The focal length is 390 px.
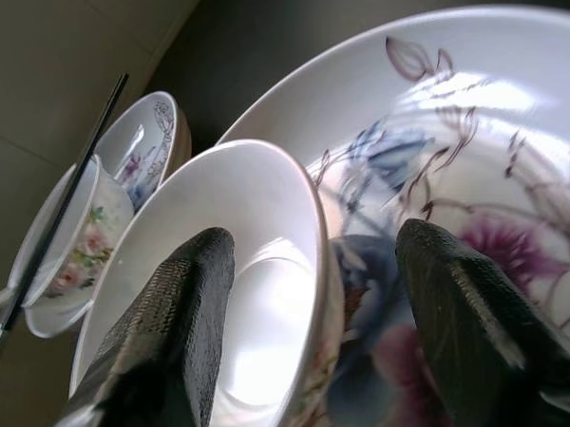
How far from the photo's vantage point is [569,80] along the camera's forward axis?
10.8 centimetres

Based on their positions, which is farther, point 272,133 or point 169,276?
point 272,133

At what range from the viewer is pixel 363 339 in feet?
0.436

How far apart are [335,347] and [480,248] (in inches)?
2.23

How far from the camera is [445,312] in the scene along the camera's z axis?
76 millimetres

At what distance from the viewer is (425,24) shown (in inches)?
5.42

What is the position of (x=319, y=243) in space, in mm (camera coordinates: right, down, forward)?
(8, 7, 92)

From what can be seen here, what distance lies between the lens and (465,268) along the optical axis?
0.237 feet

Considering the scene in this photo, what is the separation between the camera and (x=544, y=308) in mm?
105

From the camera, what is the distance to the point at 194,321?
0.215ft

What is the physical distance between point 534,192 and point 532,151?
0.53 inches

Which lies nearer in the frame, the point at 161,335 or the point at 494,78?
the point at 161,335

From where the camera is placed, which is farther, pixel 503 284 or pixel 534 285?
pixel 534 285

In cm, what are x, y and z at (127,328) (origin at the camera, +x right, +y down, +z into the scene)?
(-2.6, 1.9, 6.3)

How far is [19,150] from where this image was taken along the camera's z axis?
1.467 ft

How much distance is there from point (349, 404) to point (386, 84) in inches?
4.81

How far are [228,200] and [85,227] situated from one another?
154 millimetres

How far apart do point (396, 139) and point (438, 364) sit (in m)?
0.102

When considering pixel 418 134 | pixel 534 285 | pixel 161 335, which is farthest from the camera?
pixel 418 134

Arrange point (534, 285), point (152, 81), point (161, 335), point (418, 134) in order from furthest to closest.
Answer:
point (152, 81), point (418, 134), point (534, 285), point (161, 335)

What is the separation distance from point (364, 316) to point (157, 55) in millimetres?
495

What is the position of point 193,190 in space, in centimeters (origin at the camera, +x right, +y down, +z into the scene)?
(-4.0, -1.0, 16.7)

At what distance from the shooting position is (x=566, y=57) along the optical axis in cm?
10.7
